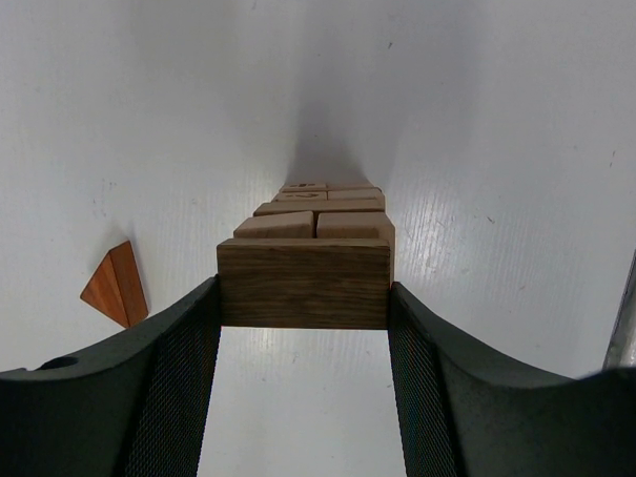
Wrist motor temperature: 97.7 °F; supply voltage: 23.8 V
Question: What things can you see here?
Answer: I can see several wooden blocks, a reddish-brown triangular block, two dark gripper fingers and a pale surface.

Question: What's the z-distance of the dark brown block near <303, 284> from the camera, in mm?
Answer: About 139 millimetres.

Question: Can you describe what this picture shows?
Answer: A gripper with two dark fingers is at a brown wooden block above a stack of other wooden blocks, with a reddish-brown triangular block lying off to the left on a pale surface.

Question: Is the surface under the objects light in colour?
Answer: Yes, it's pale grey or white.

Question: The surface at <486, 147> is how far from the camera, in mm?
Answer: About 277 millimetres.

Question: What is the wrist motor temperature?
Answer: The wrist motor temperature is 97.7 °F.

